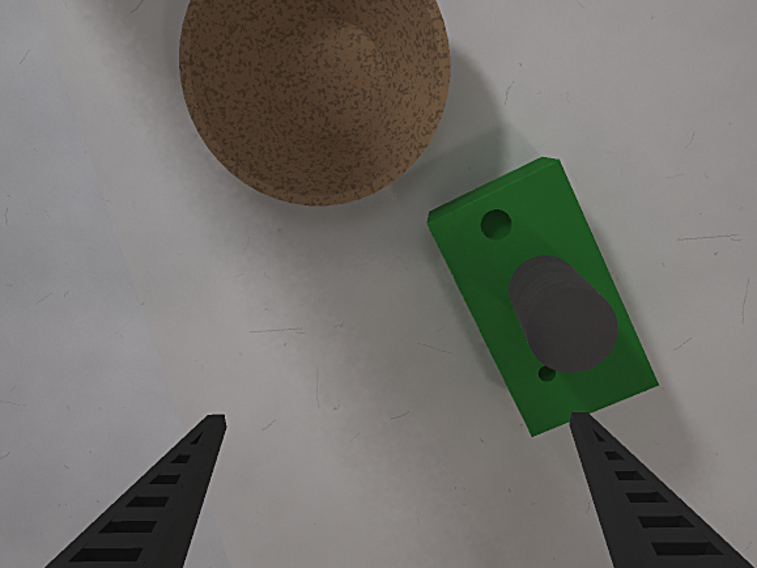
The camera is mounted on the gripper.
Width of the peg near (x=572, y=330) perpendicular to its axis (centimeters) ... 3
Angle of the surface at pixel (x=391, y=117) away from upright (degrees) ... 40
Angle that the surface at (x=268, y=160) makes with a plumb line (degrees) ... 38
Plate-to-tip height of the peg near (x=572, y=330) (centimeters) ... 5
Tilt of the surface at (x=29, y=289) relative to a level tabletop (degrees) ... 0
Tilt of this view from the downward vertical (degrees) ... 16
